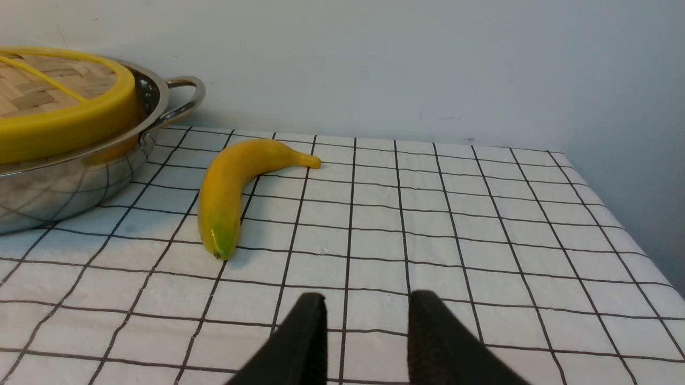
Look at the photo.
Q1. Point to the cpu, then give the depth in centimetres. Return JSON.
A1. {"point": null, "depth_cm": null}

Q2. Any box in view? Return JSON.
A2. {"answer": false}

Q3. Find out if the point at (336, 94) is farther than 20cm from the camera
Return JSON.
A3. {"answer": true}

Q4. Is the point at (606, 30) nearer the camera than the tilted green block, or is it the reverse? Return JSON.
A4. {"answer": null}

